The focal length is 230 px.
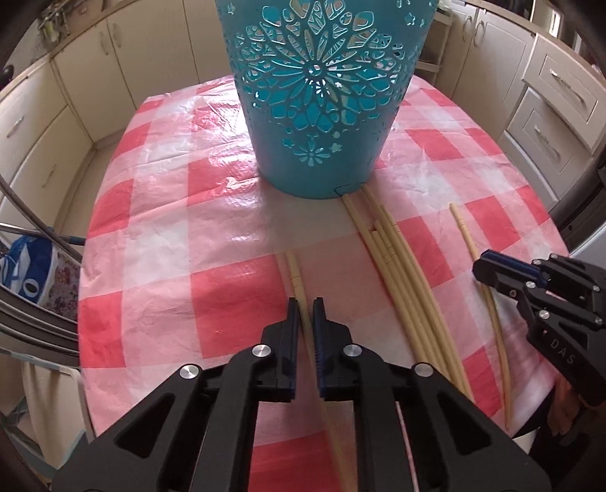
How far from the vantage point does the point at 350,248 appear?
149 mm

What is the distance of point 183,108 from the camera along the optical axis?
238 mm

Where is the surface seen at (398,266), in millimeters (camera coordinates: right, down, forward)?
(63, 13, 141)

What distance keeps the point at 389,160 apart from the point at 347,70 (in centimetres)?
13.0

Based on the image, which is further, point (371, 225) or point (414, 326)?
point (371, 225)

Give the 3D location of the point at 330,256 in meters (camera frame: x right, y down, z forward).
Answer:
(0.018, 0.007, 0.146)

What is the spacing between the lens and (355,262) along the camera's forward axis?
14.4cm

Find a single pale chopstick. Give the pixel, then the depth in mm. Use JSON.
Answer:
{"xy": [294, 274], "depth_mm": 139}

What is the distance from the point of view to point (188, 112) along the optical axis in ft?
0.761

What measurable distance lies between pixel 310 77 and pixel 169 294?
0.470ft

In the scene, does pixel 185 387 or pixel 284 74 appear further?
pixel 284 74

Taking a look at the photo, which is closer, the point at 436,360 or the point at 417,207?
the point at 436,360

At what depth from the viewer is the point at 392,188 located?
0.177 m

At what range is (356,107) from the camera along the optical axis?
98 mm

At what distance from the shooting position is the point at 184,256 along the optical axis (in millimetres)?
142

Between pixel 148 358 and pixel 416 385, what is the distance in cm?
14.0

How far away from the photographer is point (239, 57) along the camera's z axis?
8.4 centimetres
